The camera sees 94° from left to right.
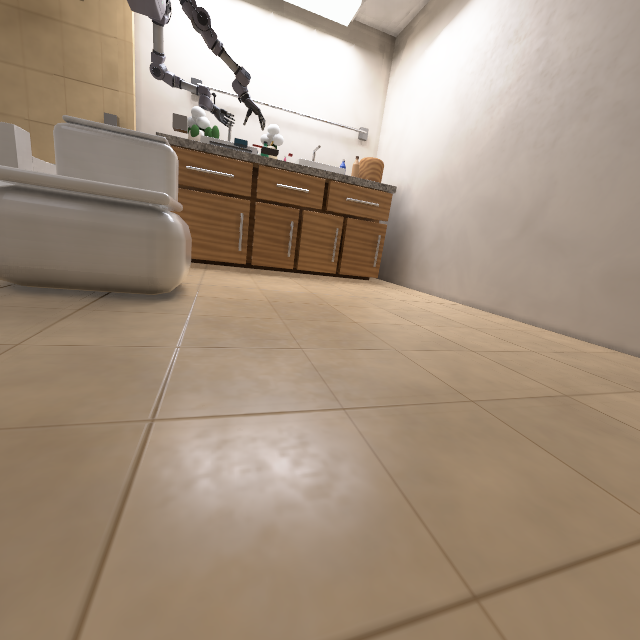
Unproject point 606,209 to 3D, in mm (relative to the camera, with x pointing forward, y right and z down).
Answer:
(1450, 1400, -540)

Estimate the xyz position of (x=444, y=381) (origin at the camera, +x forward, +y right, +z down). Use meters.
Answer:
(0.762, 0.320, 0.158)

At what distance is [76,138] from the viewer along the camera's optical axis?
4.178 ft

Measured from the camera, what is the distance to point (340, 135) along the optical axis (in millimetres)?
3450

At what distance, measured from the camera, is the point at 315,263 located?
2754mm

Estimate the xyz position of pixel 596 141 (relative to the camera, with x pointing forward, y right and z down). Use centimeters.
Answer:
(150.2, 139.9, -90.3)

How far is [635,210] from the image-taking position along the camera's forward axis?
4.424ft

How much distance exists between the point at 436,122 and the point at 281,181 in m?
1.50

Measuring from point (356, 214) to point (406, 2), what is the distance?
84.93 inches

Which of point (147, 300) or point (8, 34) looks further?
point (8, 34)

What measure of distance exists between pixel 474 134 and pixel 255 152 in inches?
67.59

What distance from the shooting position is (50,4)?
2.43m

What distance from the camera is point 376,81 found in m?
3.41

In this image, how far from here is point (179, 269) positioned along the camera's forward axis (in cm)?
120.0

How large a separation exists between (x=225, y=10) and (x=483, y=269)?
11.107 feet

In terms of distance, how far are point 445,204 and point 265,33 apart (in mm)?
2527

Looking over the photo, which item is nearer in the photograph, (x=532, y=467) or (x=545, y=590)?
(x=545, y=590)

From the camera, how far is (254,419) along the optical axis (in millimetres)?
496

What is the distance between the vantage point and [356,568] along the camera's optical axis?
0.29m

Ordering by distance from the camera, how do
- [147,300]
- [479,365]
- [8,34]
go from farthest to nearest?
1. [8,34]
2. [147,300]
3. [479,365]

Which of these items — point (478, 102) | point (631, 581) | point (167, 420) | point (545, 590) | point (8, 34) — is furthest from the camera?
point (8, 34)

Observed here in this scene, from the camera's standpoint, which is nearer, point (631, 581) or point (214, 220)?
point (631, 581)

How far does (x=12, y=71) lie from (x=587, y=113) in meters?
4.17
